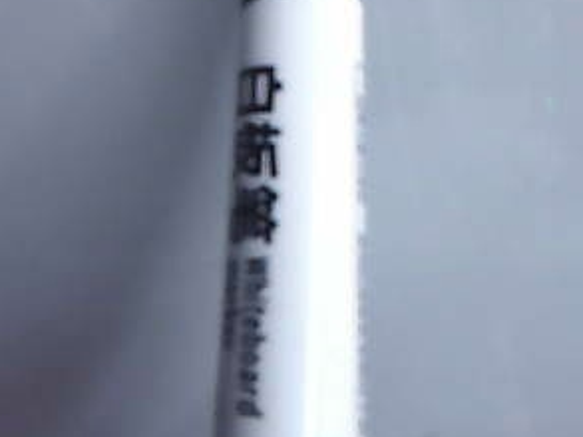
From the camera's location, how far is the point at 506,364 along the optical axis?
6.93 inches

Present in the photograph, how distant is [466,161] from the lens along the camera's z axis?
16.4 cm

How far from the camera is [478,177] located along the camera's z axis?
0.541 feet

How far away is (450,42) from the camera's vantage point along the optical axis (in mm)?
153

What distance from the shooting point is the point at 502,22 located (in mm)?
152

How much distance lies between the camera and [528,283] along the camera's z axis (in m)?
0.171

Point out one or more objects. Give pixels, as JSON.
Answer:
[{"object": "marker pen", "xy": [287, 201]}]
